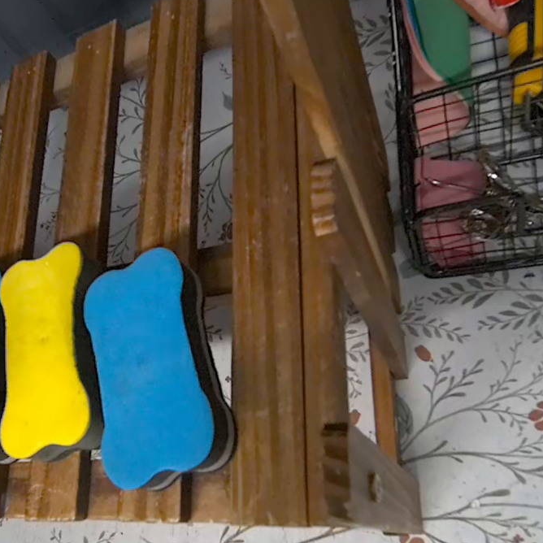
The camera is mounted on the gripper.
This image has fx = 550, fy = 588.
1. How long is the yellow eraser at pixel <49, 367>?
(1) 1.2 inches
(2) 0.6 inches
(3) 5.9 inches
(4) 2.7 inches
(4) 2.7 inches
